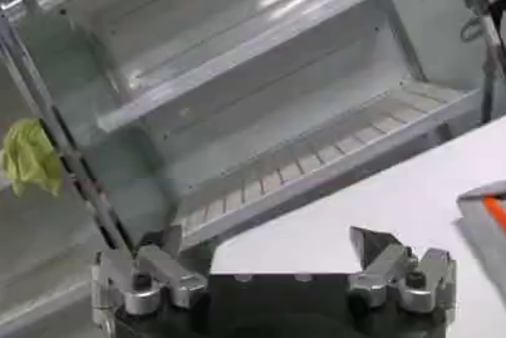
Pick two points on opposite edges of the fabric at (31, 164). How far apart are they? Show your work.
Physical span ~ 17.9 cm
Edges: (12, 127), (44, 189)
Span in the image = sqrt((44 - 12)**2 + (189 - 127)**2) = 70 px
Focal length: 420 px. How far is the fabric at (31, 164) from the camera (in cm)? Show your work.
Depth = focal length * physical span / span in the image = 420 * 17.9 / 70 = 107.4 cm
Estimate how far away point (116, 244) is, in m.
0.992
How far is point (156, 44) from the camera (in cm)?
138.7
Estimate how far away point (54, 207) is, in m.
1.473
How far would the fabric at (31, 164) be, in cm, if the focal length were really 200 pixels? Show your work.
Depth = focal length * physical span / span in the image = 200 * 17.9 / 70 = 51.1 cm
